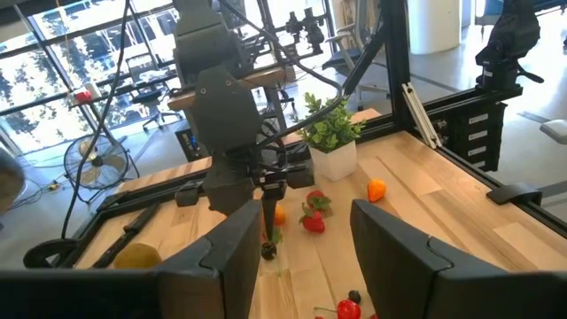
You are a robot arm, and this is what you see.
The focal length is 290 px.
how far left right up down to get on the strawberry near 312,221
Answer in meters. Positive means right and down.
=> (+0.029, +0.175)
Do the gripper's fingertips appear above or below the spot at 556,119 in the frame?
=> below
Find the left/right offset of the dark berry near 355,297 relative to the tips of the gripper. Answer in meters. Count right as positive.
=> +0.068
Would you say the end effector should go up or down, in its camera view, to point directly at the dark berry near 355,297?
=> down
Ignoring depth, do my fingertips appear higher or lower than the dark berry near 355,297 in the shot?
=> higher
